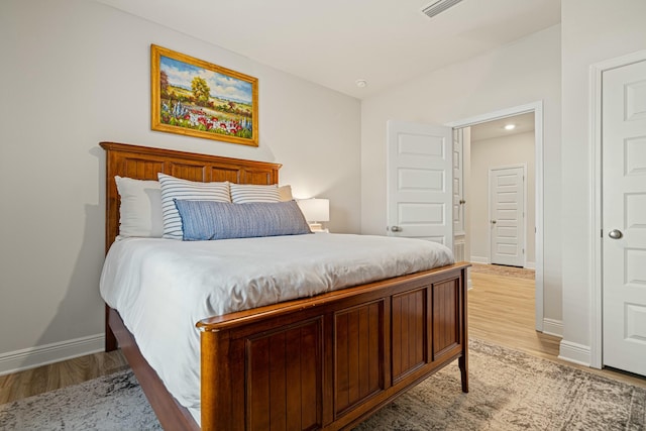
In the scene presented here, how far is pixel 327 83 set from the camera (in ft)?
13.1

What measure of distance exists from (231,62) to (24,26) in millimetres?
1552

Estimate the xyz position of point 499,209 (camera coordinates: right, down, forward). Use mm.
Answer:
(3713, -128, 6652)

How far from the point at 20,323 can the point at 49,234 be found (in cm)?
61

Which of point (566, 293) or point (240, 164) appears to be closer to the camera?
point (566, 293)

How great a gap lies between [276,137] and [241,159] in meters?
0.60

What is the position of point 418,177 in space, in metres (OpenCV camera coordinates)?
(1.06, -0.42, 3.49)

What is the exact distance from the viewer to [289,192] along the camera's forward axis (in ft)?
10.4

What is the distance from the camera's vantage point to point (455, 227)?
448 centimetres

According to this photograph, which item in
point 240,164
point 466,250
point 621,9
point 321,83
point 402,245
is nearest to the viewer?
point 402,245

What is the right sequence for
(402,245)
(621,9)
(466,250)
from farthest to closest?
1. (466,250)
2. (621,9)
3. (402,245)

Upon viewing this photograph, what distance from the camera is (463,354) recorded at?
6.07ft

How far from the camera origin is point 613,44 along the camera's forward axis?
2.10m

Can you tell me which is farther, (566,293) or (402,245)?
(566,293)

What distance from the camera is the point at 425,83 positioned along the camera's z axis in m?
3.82

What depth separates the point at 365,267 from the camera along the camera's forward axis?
138 cm

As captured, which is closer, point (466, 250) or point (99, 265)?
point (99, 265)

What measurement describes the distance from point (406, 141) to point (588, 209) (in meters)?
1.75

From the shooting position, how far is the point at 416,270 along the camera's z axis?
1.63m

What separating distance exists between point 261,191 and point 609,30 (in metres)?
2.73

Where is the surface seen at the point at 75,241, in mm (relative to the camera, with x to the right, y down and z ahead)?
(-1833, 194, 2334)

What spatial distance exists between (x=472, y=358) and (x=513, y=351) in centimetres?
37

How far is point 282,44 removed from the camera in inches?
122
